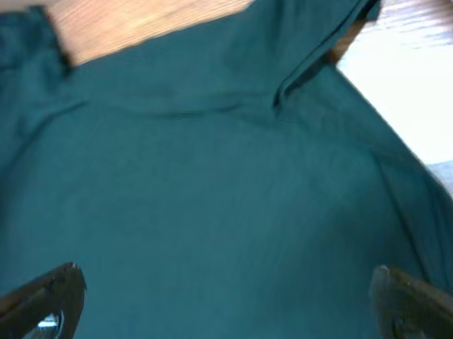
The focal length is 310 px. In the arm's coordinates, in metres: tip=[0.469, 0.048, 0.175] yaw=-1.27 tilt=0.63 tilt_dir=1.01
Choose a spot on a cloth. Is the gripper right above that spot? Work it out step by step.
Cloth: pixel (194, 168)
Going straight down, the gripper lands at: (319, 216)
Offset right in the picture ≈ -0.122 m
Offset up in the picture ≈ 0.042 m
Picture right, in the arm's axes = (cos(yaw), sin(yaw)) = (cos(-1.27), sin(-1.27)) = (0.296, -0.955)
Picture up, in the arm's axes = (-sin(yaw), cos(yaw)) = (0.955, 0.296)
Move = offset right · picture right + offset up · picture up = -0.122 · (0.296, -0.955) + 0.042 · (0.955, 0.296) = (0.004, 0.129) m
Goal = tip + move = (0.469, 0.048) + (0.004, 0.129) = (0.473, 0.177) m
Distance to move = √(0.004² + 0.129²) = 0.129 m
Lined up (within 0.02 m)? 0.129 ≥ 0.02, so no
